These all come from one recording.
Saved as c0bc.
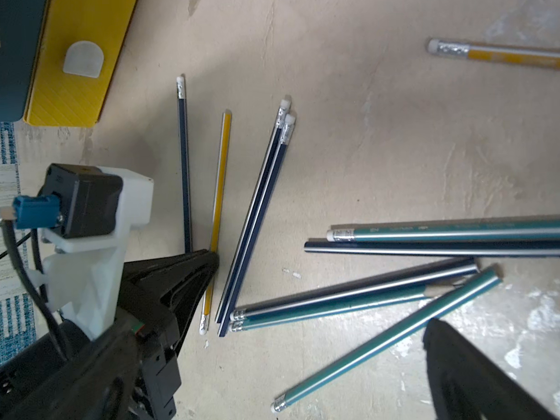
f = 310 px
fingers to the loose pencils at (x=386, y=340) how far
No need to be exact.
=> about 5 in
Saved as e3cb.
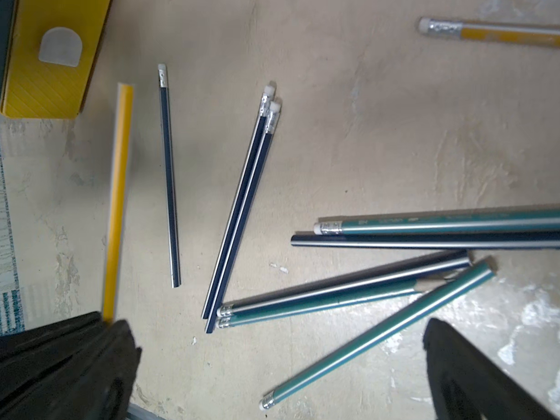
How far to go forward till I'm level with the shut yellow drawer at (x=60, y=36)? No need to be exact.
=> about 10 in
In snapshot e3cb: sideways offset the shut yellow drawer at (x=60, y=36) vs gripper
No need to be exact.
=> left by 8 in
